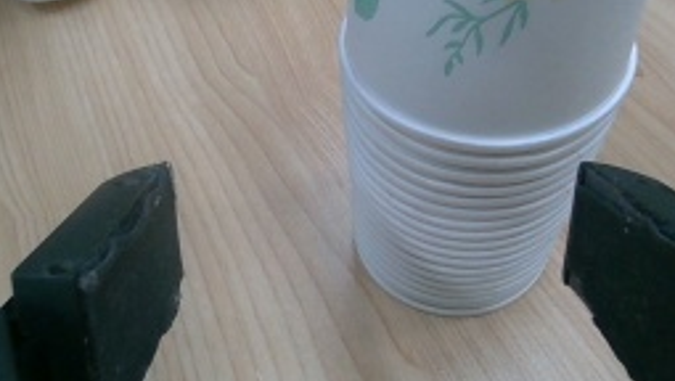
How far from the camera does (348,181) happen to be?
0.772 feet

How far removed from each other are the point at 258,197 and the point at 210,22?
11.8 centimetres

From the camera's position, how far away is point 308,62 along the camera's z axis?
0.907ft

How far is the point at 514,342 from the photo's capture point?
0.194 m

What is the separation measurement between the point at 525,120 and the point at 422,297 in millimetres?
89

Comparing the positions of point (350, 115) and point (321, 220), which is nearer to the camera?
point (350, 115)

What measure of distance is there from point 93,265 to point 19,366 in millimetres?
13

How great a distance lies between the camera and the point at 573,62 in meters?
0.111

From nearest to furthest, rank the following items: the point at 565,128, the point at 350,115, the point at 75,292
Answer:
1. the point at 75,292
2. the point at 565,128
3. the point at 350,115

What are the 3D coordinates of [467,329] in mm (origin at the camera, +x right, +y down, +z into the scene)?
(44, 47, 198)

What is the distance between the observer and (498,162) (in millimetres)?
128

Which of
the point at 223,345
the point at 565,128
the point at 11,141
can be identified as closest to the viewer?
the point at 565,128

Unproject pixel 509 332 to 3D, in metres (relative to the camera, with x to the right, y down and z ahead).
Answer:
(0.058, 0.048, 0.196)

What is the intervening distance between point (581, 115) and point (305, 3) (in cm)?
20.9

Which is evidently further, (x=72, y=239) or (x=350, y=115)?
(x=350, y=115)

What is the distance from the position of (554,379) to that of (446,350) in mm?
35

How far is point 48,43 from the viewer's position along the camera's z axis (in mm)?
299

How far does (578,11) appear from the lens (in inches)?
4.02

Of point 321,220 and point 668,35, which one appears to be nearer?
point 321,220

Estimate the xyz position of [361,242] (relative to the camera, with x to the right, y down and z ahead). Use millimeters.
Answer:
(8, 18, 205)

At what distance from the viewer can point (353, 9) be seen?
126 mm

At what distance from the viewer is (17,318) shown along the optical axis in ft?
0.226

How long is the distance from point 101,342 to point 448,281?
0.412 feet
